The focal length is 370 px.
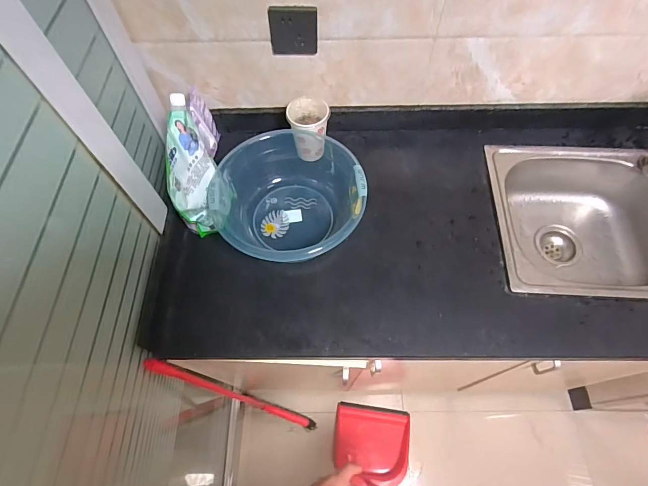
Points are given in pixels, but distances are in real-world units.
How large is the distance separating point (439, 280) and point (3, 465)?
2.203ft

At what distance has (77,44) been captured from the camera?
58.1 cm

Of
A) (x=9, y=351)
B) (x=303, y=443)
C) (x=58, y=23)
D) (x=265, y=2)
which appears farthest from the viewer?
(x=303, y=443)

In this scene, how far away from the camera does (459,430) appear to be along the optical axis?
1333mm

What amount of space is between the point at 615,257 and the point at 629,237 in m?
0.06

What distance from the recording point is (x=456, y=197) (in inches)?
31.48

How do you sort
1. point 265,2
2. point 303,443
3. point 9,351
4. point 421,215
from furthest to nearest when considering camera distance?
point 303,443 → point 421,215 → point 265,2 → point 9,351

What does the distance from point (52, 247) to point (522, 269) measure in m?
0.77

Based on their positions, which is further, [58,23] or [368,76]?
[368,76]

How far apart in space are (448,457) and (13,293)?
1.38 meters

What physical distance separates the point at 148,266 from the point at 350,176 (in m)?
0.41

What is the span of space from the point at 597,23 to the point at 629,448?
1.40m

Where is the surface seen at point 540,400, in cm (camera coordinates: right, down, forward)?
(80.0, 58.4, 136.4)

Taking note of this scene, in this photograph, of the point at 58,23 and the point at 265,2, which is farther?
the point at 265,2

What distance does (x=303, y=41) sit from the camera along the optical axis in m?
0.71

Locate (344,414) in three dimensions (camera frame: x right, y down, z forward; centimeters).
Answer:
(7.7, 63.5, 136.9)

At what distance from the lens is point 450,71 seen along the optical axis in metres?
0.78

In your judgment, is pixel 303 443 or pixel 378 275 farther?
pixel 303 443

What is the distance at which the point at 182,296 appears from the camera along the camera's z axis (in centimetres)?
70.5

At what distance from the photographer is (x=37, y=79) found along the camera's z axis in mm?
422

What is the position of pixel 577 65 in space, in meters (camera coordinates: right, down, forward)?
(0.529, -0.369, 0.768)

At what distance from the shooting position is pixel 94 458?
1.715 feet

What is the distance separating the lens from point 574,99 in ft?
2.79
